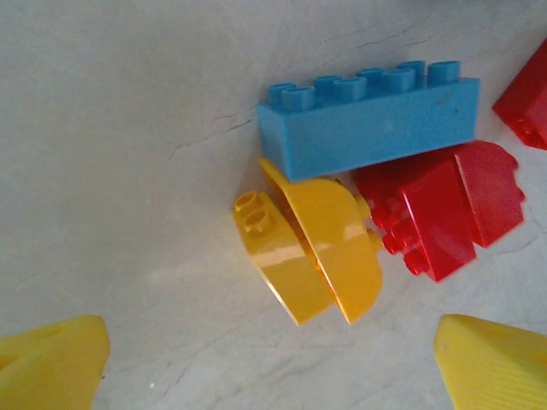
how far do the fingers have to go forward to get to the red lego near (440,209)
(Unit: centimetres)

about 3.5 centimetres

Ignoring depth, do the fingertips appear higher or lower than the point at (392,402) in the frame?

higher

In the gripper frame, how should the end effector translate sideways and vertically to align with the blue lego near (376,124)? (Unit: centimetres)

right by 3.0 centimetres, then up by 5.1 centimetres

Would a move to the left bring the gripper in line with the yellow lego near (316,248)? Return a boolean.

false

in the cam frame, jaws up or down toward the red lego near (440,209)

up

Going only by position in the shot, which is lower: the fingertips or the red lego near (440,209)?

the fingertips

